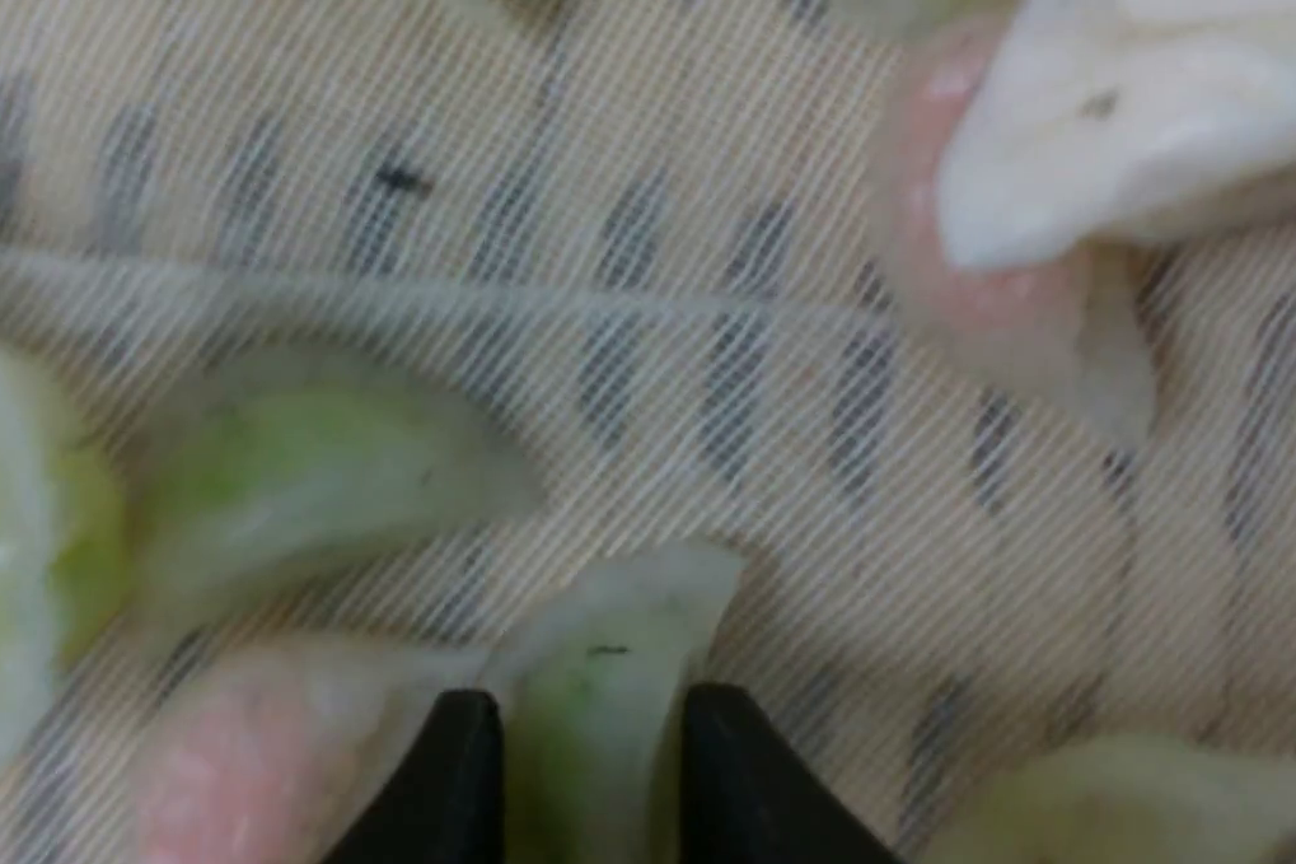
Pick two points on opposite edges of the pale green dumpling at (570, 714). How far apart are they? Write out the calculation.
Real span ≈ 1.8 cm
Endpoints: (496, 697), (674, 740)
Span in the image = √((674 - 496)² + (740 - 697)²) = 183 px
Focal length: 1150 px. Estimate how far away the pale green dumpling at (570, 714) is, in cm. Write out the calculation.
Depth = focal length · real span / span in the image = 1150 · 1.8 / 183 = 11.3 cm
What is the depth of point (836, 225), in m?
0.116
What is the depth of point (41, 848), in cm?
11.9
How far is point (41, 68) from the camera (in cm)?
11.8
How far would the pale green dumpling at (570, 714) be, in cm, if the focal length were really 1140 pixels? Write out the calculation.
Depth = focal length · real span / span in the image = 1140 · 1.8 / 183 = 11.2 cm
